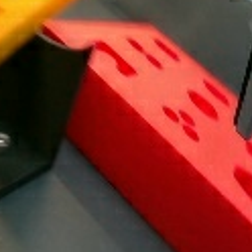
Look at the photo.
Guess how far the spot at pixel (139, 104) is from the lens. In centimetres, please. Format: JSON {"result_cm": 24.0}
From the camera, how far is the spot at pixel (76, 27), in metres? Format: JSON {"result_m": 0.287}
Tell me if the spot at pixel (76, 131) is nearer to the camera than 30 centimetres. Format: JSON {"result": true}
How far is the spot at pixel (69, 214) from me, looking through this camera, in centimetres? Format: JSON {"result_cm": 21.0}
